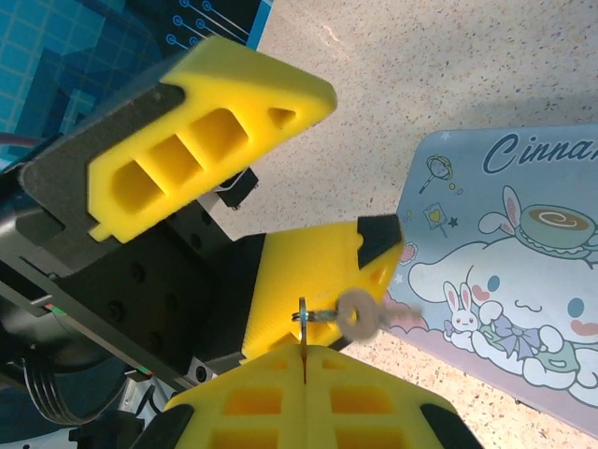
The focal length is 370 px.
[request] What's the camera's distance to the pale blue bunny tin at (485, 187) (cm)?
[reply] Around 19.5 centimetres
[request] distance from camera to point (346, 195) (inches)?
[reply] Around 15.2 inches
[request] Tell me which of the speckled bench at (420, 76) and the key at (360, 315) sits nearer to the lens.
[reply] The key
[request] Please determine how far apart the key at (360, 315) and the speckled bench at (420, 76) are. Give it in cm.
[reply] Around 31.2 centimetres
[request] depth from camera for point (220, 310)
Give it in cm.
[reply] Around 13.7 centimetres
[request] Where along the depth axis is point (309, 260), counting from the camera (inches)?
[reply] Around 5.1 inches
